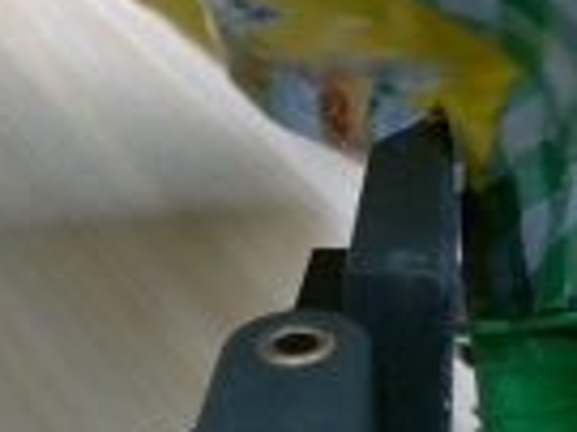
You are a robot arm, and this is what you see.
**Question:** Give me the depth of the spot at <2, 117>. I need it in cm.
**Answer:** 27.9 cm, roughly.

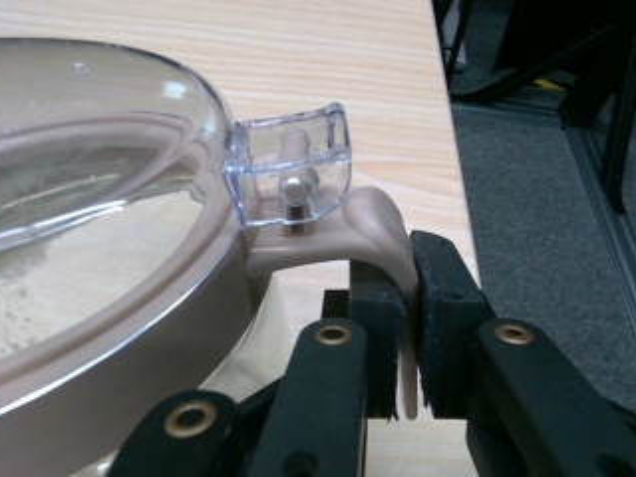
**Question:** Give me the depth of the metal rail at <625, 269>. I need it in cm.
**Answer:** 93.5 cm, roughly.

